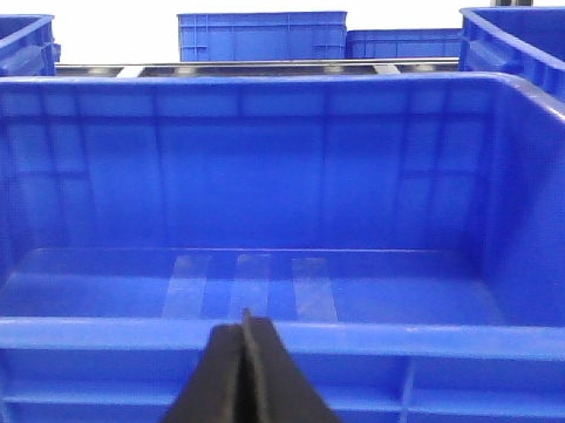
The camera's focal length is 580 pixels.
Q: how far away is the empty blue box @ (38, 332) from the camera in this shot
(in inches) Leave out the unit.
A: 7
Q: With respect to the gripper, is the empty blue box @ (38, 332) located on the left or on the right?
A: left
